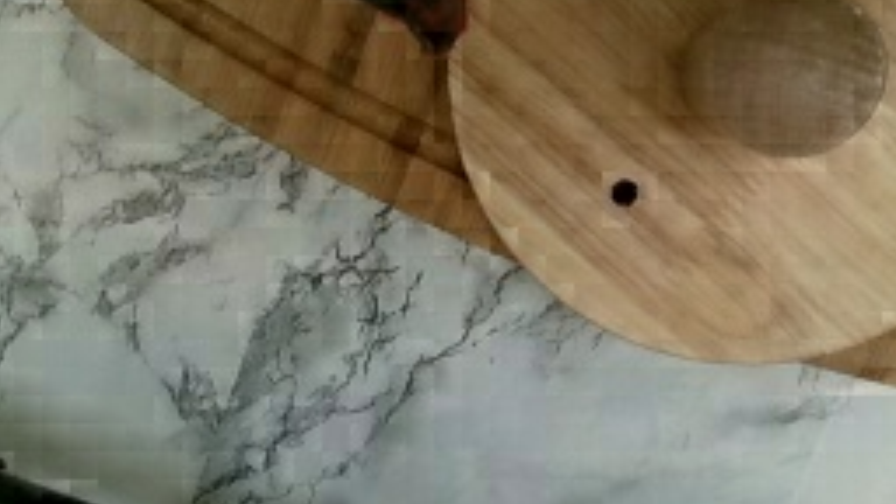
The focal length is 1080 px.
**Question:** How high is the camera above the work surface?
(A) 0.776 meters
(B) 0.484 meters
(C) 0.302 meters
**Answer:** C

